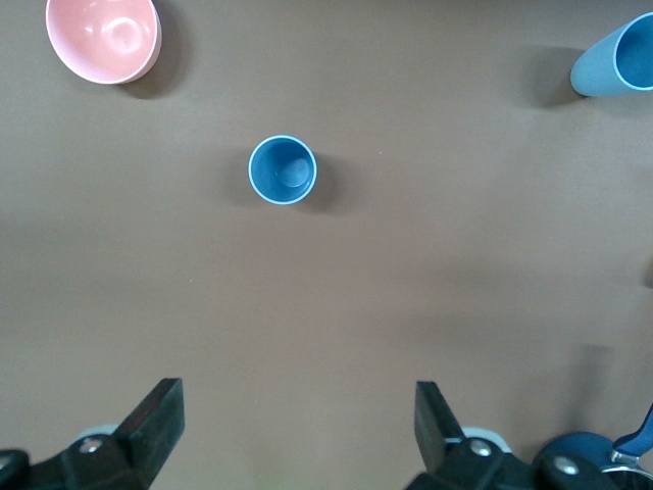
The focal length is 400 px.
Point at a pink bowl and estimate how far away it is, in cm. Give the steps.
Location: (101, 37)
Edge pixels: (51, 42), (160, 42)
Size in the image = 160 − 51 = 109 px
Real size ≈ 13.4 cm
Distance = focal length × real size / size in the image = 400 × 13.4 / 109 = 49.2 cm
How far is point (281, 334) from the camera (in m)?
0.611
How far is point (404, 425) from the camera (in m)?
0.640
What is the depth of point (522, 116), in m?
0.538
